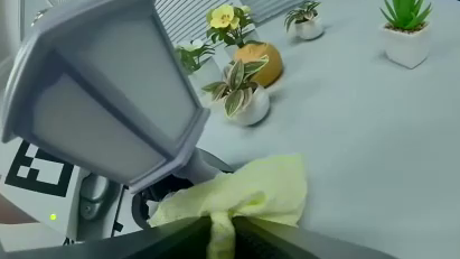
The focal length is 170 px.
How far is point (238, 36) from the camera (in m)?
0.340
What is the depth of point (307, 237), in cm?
6.9
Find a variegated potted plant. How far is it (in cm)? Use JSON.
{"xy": [244, 98], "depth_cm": 18.7}
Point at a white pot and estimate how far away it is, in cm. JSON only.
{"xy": [309, 29], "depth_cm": 28.4}
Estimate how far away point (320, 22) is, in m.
0.275
